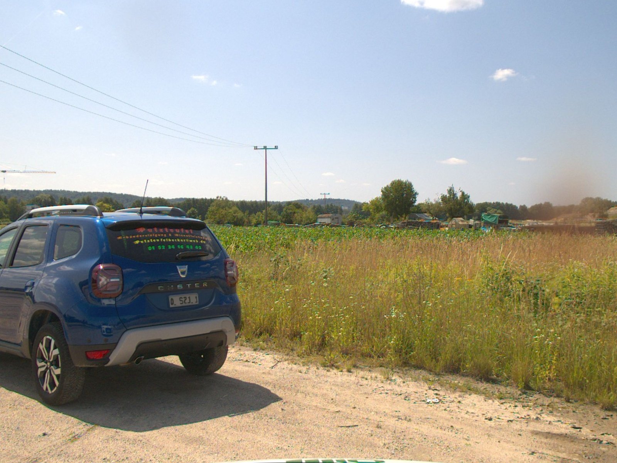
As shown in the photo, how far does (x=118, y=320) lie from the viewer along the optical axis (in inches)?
199

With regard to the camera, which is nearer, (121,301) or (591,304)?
(121,301)

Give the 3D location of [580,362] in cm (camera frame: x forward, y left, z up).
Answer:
(593, -258, -118)

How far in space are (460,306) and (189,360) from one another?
131 inches

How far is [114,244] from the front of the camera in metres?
5.07

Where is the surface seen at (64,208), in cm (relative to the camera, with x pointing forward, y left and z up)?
(591, 233, 21)

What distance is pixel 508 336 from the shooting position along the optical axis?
22.6 ft

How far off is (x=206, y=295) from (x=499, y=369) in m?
3.17

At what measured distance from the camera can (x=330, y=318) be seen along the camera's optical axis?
26.8ft

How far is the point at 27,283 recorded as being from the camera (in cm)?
573

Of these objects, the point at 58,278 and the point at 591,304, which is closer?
the point at 58,278

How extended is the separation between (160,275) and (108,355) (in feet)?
2.44

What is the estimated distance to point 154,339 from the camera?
520cm

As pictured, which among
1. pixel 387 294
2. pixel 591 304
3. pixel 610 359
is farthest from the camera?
pixel 387 294

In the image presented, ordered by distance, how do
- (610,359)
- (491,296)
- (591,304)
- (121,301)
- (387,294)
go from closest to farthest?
1. (121,301)
2. (610,359)
3. (591,304)
4. (387,294)
5. (491,296)

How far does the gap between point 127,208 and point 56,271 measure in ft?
5.26

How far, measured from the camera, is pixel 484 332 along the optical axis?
6.80 meters

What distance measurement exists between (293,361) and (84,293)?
2.85 m

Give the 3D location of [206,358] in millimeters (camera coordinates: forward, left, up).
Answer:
(6482, 1059, -1259)

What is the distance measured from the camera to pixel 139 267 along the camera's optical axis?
519cm

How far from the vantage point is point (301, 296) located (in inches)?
355

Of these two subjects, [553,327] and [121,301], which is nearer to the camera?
[121,301]

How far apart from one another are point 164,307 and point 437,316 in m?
3.15
